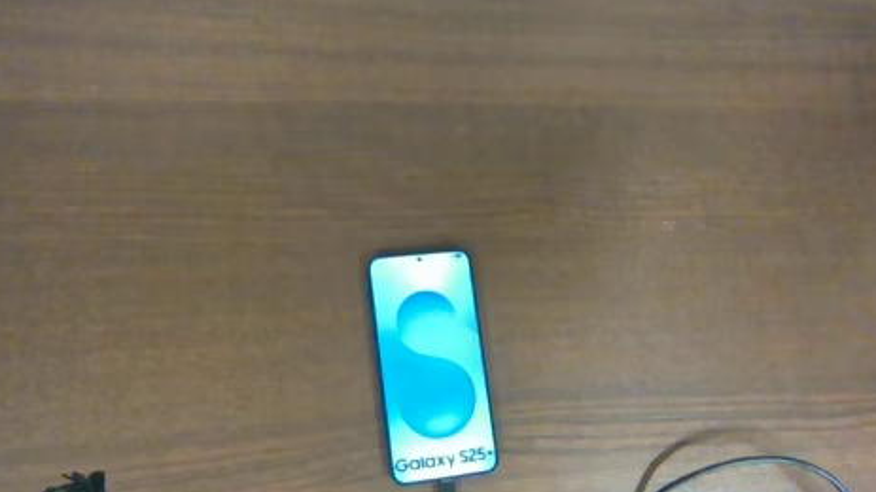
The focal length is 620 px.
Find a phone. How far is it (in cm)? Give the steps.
Pixel: (438, 419)
Edge pixels: (418, 253), (446, 477)
Apparent size = sqrt((446 - 418)^2 + (477 - 253)^2) = 226 px
Real size ≈ 15.7 cm
Distance from the camera = focal length * real size / apparent size = 620 * 15.7 / 226 = 43.1 cm
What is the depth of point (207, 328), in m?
0.417
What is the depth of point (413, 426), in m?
0.424
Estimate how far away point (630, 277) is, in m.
0.479
